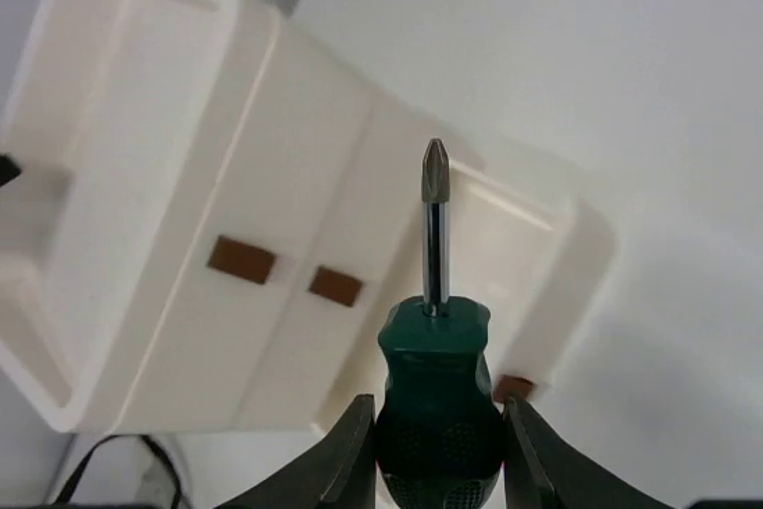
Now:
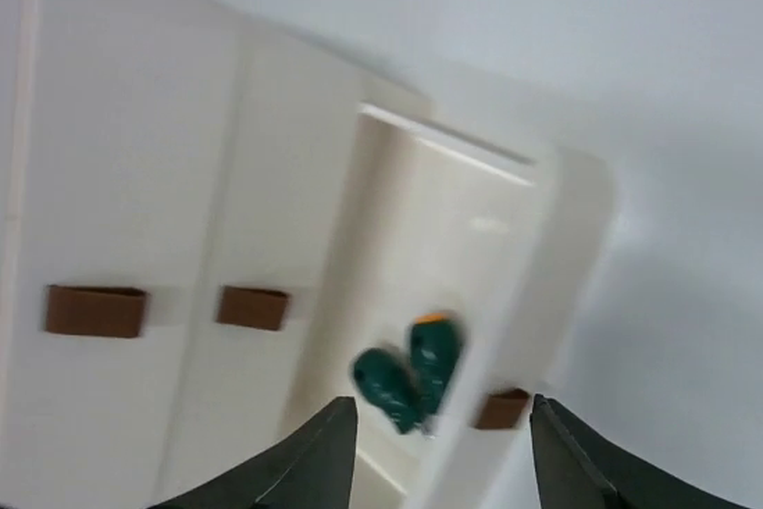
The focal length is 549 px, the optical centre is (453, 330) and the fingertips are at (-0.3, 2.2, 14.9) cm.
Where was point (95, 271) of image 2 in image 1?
[247, 233]
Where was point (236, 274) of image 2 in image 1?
[331, 259]
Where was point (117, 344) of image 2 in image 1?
[248, 286]
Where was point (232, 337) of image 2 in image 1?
[317, 305]
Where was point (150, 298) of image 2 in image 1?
[275, 261]
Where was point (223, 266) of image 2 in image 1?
[323, 251]
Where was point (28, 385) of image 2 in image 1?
[188, 302]
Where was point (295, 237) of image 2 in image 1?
[373, 241]
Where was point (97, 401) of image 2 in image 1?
[223, 326]
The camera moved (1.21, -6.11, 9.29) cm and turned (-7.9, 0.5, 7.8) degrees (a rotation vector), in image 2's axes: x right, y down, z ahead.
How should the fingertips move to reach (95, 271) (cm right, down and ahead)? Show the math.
In image 1: (247, 233)
Lens distortion: small
Corrected for the turn = (247, 233) rotated by (7.9, -0.5, -7.8) degrees = (218, 183)
Parallax in x = 218 - 95 = 123 px
Pixels from centre = 218 - 453 = -235 px
Depth = (focal length * move right - pixels from centre * move ahead) / parallax = (549 * 1.21 - (-235) * 9.29) / 123 = (664.29 - (-2183.15)) / 123 = 2847.44 / 123 = 23.1 cm
Right of the camera ≈ -15.3 cm
Down from the camera ≈ -2.5 cm
From the fingertips = (right, down, depth) - fingertips = (-15.3, -2.5, 23.1) - (-0.3, 2.2, 14.9) = (-15.0, -4.7, 8.2) cm
If I closed now, would that point be between the fingertips? no
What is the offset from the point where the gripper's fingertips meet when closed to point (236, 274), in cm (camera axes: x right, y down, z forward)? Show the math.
In image 1: (331, 259)
Lens distortion: small
Corrected for the turn = (331, 259) rotated by (7.9, -0.5, -7.8) degrees = (309, 198)
Parallax in y = 198 - 274 = -76 px
Pixels from centre = 198 - 330 = -132 px
Depth = (focal length * move down - pixels from centre * move ahead) / parallax = (549 * (-6.11) - (-132) * 9.29) / (-76) = (-3354.39 - (-1226.28)) / (-76) = -2128.11 / (-76) = 28.0 cm
Right of the camera = (x - centre x) * depth / focal length = (236 - 453) * 28.0 / 549 = -11.1 cm
Down from the camera = (y - centre y) * depth / focal length = (274 - 330) * 28.0 / 549 = -2.9 cm
From the fingertips = (right, down, depth) - fingertips = (-11.1, -2.9, 28.0) - (-0.3, 2.2, 14.9) = (-10.8, -5.1, 13.1) cm
If I closed now, would that point be between the fingertips? no
